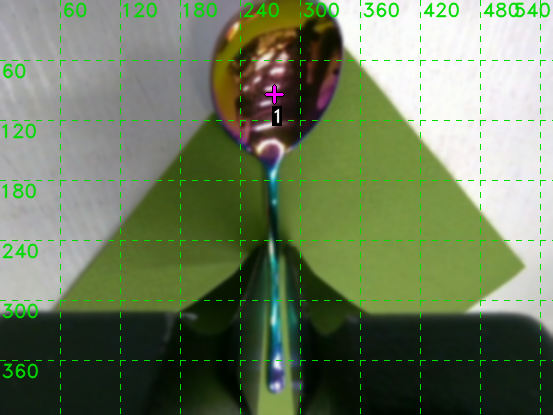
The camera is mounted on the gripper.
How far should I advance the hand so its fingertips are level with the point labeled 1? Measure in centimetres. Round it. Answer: 1
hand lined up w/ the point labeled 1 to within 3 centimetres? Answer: no
